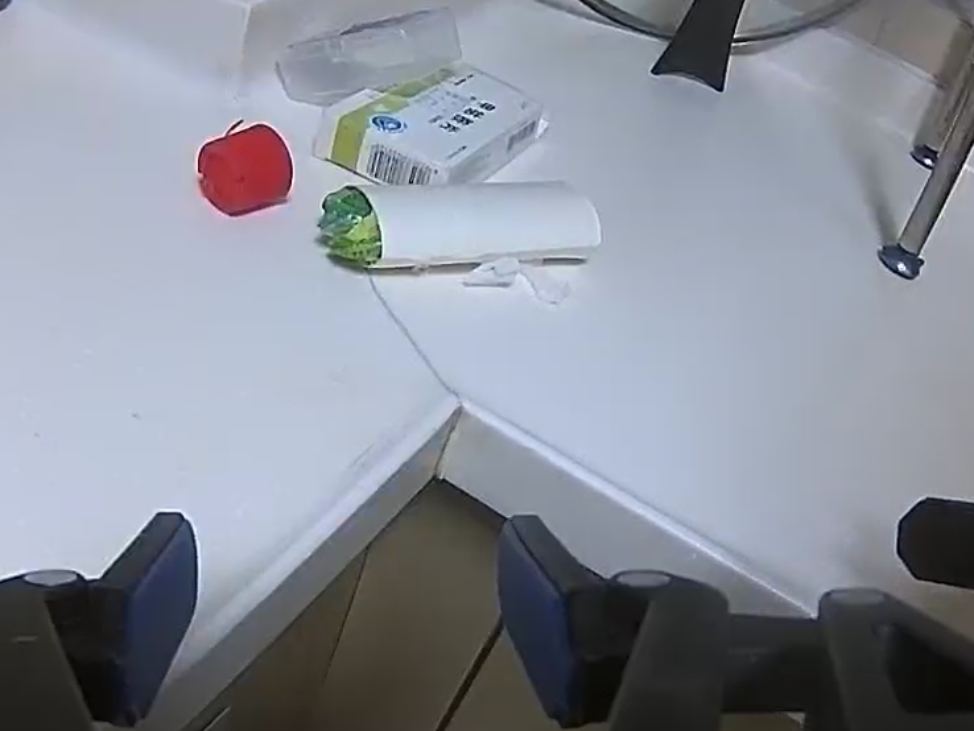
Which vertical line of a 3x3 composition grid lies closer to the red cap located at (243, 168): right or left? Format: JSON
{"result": "left"}
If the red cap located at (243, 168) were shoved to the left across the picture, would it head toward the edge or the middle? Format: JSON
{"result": "the edge"}
